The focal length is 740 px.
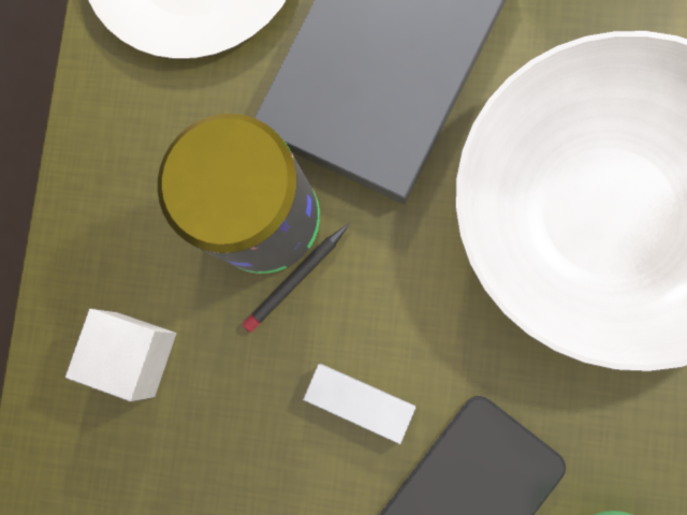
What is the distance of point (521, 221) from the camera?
1.523 ft

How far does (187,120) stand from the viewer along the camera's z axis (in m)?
0.50

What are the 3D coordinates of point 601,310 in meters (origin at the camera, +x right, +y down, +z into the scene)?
(0.155, 0.032, 0.448)

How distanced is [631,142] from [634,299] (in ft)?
0.32

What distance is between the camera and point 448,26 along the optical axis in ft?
1.53

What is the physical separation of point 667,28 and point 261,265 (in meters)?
0.30

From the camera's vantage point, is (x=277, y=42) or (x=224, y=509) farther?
(x=277, y=42)

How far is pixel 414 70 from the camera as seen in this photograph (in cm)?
46.5

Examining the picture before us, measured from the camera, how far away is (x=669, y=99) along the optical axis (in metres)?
0.45

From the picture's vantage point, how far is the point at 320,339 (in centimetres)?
47.2

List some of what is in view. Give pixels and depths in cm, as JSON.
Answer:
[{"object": "pen", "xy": [293, 280], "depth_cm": 47.0}, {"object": "block", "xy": [120, 355], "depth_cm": 43.7}, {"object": "bowl", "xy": [625, 200], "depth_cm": 46.3}]

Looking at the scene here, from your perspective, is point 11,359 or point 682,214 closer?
point 682,214

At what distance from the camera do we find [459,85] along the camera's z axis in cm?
46.1

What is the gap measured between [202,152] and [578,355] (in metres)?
0.23

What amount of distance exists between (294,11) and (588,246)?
249mm

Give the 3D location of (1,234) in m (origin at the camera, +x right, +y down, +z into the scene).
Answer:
(-0.395, -0.027, 0.838)

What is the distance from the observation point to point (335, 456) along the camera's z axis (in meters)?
0.46

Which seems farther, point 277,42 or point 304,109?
point 277,42
